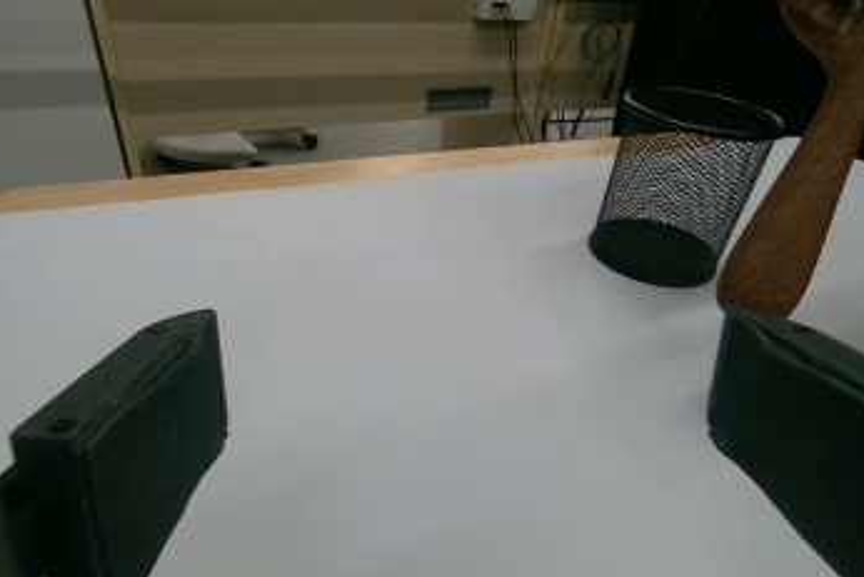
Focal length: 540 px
What size is the cup at x=700, y=136 along its longest edge, in cm? Format: JSON
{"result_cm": 12.4}
